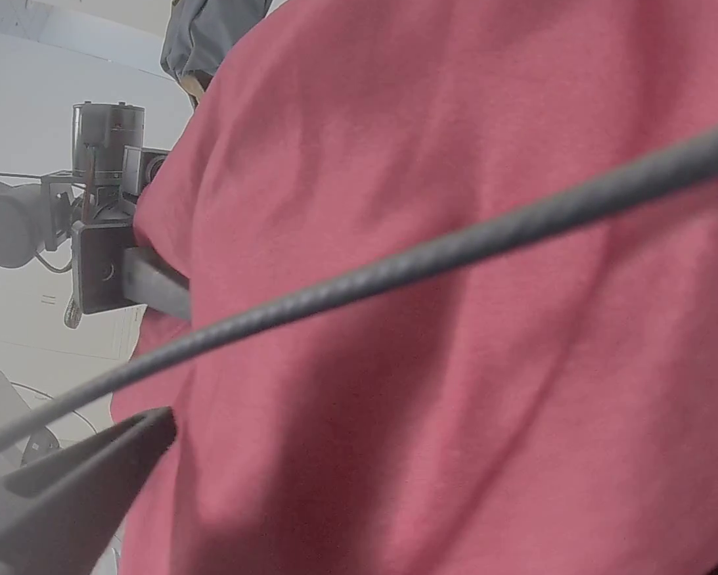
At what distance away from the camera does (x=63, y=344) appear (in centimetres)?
194.7

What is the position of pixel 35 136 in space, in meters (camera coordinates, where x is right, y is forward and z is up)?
(-2.704, 1.917, 1.201)

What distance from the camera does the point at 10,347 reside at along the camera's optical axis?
1703mm

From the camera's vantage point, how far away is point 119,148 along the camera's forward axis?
196 millimetres

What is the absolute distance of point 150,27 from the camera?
1516mm

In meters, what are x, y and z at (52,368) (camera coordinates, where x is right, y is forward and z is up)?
(-2.208, 1.908, -0.670)

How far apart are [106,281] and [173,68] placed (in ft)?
1.890

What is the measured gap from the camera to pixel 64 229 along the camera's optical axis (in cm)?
21.5

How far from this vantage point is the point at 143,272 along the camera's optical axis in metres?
0.153

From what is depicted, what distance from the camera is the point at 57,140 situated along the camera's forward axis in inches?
79.93

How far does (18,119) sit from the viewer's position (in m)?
1.803

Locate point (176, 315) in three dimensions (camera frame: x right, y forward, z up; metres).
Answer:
(-0.085, 0.146, -0.015)

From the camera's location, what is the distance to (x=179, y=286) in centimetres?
14.3
